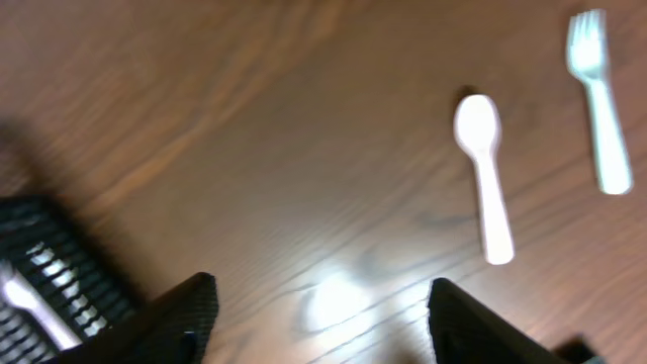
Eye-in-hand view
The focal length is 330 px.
**Question:** Suppose a grasp at the current spot misses the fork at x=587, y=57. Seen from the camera, which side of the empty grasp is the fork at x=587, y=57 on, left or right?
A: left B: right
**Answer:** B: right

**Question:** Someone named the side of the white plastic utensil at x=477, y=124 that the fork at x=587, y=57 is on and got it wrong. Which side did they name, left or right?
A: left B: right
**Answer:** A: left

**Question:** Of the gripper's left or right sides in the wrist camera view, which one lacks the white plastic utensil at x=477, y=124?
A: left B: right
**Answer:** A: left

